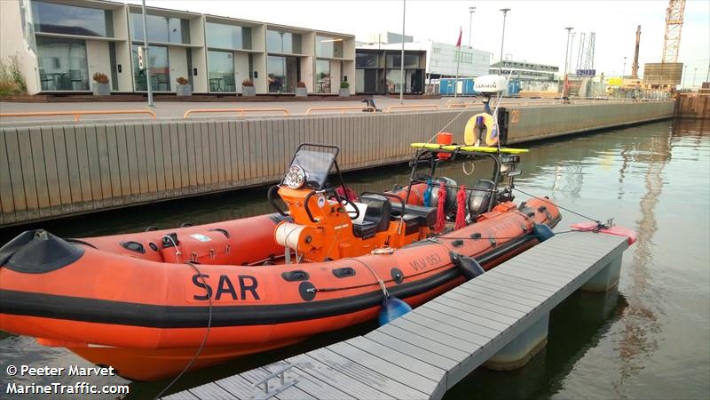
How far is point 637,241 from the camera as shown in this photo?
30.7 feet

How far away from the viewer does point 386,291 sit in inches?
207

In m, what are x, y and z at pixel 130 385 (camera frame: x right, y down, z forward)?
(-2.17, 1.79, 4.77)

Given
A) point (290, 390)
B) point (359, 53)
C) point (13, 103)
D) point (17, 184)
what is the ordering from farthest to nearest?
point (359, 53), point (13, 103), point (17, 184), point (290, 390)

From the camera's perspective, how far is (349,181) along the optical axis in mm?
14297

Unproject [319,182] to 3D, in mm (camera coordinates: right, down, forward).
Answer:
(-391, -193, 5488)

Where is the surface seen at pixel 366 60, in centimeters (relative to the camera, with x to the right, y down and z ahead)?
(84, -984, 3462)

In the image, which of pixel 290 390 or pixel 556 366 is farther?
pixel 556 366

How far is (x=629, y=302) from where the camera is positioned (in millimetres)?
6859

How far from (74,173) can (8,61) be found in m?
15.7

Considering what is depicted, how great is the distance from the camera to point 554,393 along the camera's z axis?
191 inches

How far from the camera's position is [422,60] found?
1388 inches

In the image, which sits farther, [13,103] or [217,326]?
[13,103]

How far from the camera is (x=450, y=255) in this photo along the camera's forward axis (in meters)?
6.09

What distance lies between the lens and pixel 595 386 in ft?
16.3

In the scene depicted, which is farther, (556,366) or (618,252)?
(618,252)

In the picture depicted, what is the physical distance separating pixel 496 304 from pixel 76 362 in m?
4.38

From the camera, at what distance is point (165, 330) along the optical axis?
12.7ft

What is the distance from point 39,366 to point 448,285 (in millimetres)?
4528

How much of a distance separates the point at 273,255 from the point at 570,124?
26.6 meters

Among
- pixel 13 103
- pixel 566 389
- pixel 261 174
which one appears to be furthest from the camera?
pixel 13 103

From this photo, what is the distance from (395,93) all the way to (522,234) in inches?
1138

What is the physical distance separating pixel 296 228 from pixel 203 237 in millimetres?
1266
